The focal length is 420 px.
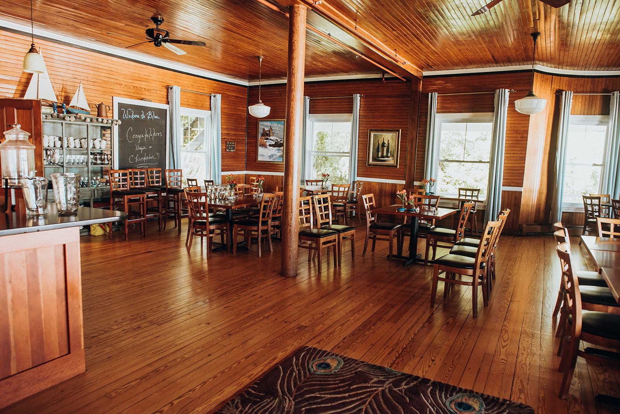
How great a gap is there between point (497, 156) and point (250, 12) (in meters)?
5.57

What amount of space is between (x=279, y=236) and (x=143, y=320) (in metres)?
3.82

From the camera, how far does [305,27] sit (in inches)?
197

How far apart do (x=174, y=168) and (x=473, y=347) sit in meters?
7.52

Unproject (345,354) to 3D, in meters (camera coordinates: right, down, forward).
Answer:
(0.28, 1.15, 3.25)

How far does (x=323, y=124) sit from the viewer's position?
1070 centimetres

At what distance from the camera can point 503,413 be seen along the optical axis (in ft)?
8.27

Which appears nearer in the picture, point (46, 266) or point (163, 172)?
point (46, 266)

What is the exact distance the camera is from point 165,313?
397 cm

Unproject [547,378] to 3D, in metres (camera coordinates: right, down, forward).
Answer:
(1.69, 1.22, 2.97)

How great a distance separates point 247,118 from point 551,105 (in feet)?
24.0

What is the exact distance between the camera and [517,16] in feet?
18.1

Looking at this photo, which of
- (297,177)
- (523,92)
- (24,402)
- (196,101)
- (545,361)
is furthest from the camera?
(196,101)

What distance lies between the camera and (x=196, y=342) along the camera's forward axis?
3369 mm

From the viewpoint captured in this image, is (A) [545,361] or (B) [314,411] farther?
(A) [545,361]

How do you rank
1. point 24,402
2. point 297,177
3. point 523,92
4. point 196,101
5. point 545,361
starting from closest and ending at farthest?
point 24,402 < point 545,361 < point 297,177 < point 523,92 < point 196,101

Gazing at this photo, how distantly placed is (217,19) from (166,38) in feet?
2.77

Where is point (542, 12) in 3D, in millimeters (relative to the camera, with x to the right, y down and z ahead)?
(2992, -2498, 5363)

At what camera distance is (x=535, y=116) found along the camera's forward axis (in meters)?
8.44

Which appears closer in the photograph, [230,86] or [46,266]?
[46,266]

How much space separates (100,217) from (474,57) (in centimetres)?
729

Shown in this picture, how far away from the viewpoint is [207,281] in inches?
195

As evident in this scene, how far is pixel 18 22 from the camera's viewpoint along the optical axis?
6461mm
